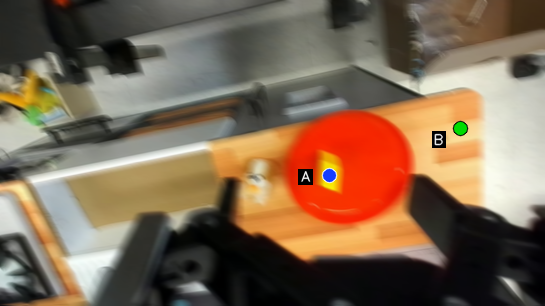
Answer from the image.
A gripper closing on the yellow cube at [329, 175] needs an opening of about 1.1in.
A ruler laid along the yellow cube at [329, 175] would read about 2.1in.
